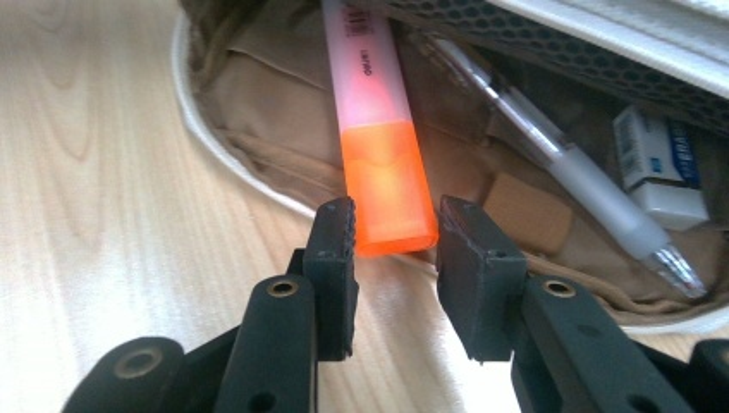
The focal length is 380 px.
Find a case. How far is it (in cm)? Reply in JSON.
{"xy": [275, 121], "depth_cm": 13.8}
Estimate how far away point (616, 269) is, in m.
0.113
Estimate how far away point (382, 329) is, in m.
0.119
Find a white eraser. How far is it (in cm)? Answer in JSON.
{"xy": [662, 164], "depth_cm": 11.7}
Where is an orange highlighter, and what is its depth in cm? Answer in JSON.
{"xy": [370, 129], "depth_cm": 10.2}
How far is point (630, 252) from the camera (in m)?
0.111
